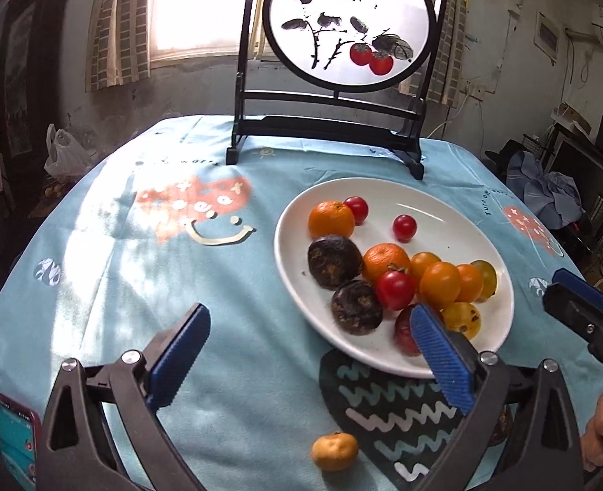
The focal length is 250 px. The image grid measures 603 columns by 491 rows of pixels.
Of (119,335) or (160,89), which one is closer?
(119,335)

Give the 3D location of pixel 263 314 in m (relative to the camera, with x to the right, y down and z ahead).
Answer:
(-0.030, 0.055, 0.194)

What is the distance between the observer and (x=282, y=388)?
0.512 feet

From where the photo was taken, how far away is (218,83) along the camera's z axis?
0.86 meters

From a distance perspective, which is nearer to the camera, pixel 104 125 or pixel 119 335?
pixel 119 335

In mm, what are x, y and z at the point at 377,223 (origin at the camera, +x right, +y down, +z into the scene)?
(91, -26, 295)

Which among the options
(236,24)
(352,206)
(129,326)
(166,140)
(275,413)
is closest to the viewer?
(275,413)

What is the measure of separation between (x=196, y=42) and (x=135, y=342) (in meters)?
1.13

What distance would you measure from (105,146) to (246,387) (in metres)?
1.33

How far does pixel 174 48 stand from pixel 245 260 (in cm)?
108.7

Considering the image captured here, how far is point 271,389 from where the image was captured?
155 mm

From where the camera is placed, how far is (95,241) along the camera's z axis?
214 millimetres

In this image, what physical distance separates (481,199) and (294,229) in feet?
1.27

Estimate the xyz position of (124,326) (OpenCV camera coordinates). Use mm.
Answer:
(-146, 68, 164)

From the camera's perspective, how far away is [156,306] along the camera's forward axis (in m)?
0.18

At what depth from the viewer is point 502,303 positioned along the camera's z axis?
0.19 m

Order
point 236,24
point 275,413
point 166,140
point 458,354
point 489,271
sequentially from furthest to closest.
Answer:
point 236,24 → point 166,140 → point 489,271 → point 275,413 → point 458,354

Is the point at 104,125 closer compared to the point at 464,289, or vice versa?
the point at 464,289

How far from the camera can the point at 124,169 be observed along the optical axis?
31.9 cm

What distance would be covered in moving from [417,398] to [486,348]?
7.0 centimetres

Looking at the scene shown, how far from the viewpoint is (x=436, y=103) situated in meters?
0.90

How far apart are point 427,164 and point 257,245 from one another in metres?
0.42

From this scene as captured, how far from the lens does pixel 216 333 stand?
0.586 ft
